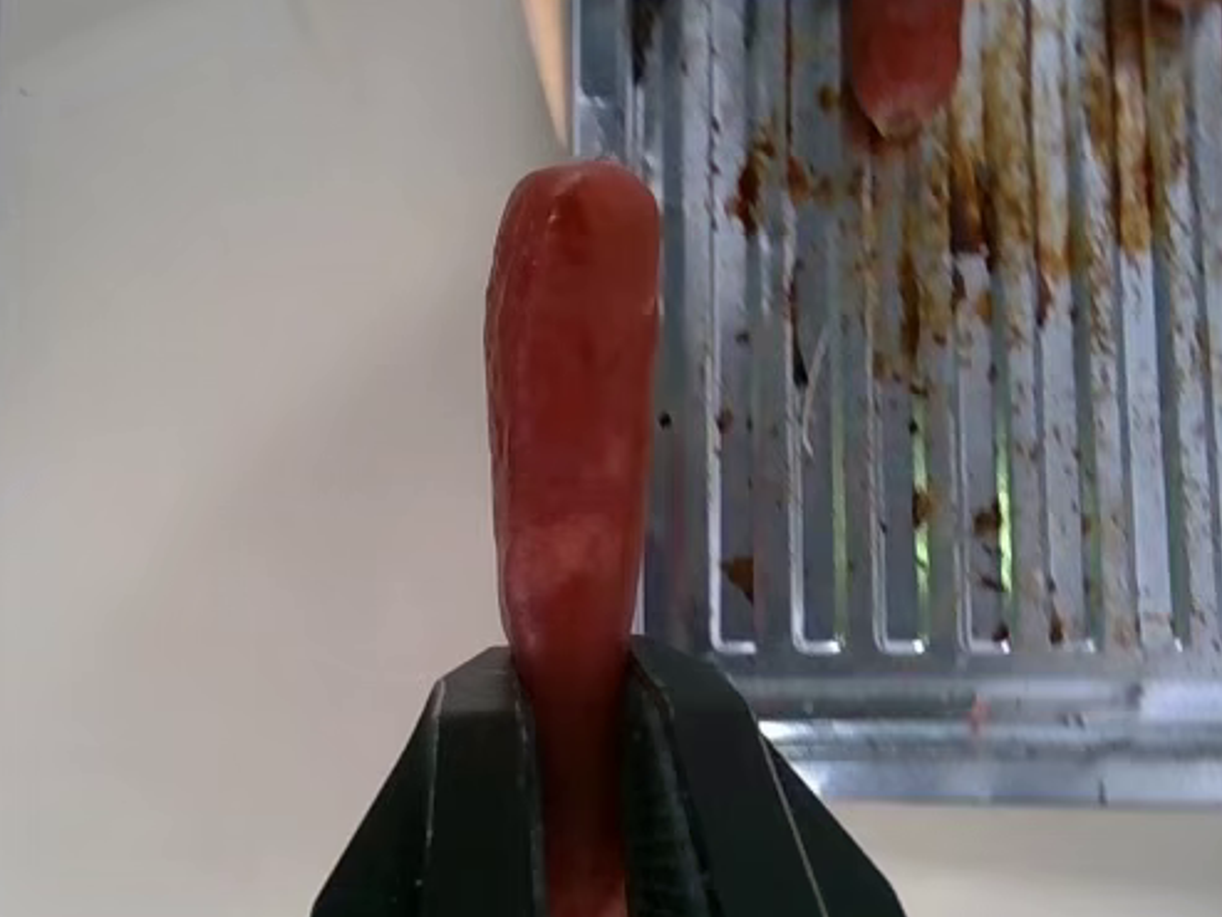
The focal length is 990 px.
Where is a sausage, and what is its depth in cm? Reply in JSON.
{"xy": [901, 40], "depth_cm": 15.4}
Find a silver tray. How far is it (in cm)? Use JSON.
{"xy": [990, 494], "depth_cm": 15.8}
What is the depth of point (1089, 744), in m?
0.153
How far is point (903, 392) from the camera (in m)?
0.160
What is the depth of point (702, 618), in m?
0.158
